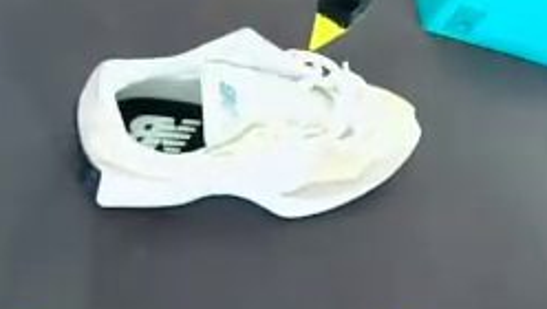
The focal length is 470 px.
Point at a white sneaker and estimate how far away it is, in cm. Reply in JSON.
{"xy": [261, 122], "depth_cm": 31.6}
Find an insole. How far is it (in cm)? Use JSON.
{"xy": [168, 126], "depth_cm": 36.0}
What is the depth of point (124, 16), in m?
0.449
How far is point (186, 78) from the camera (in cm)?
34.4
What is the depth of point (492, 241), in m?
0.411
